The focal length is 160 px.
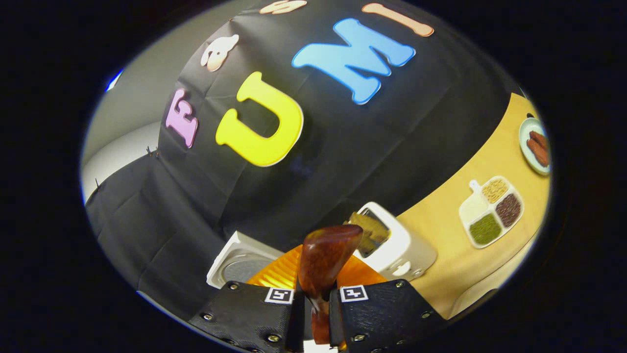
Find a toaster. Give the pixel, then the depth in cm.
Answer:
(397, 245), 22.4 cm

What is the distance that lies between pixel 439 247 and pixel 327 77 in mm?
593

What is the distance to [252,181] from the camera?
1.947ft

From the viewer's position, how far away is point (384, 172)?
1.532 ft

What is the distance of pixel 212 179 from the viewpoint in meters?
0.66

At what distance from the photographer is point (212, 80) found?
437mm

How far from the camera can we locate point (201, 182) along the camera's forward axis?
68.9cm

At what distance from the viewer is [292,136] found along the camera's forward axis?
1.526 ft

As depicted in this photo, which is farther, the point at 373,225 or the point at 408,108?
the point at 408,108

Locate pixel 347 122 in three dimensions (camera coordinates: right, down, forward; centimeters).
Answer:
(9.3, -18.4, 42.3)

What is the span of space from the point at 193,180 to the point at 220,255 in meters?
0.66

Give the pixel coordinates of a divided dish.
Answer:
(490, 211)

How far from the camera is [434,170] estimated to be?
0.42 metres

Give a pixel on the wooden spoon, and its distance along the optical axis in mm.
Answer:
(323, 264), 67 mm

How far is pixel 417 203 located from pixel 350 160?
27.5 cm

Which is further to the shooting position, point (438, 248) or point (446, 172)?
point (446, 172)

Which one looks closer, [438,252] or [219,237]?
[438,252]

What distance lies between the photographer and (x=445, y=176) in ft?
1.36

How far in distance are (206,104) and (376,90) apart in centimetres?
66.4

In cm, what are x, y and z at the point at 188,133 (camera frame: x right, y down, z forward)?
(-65.2, -27.1, 59.1)
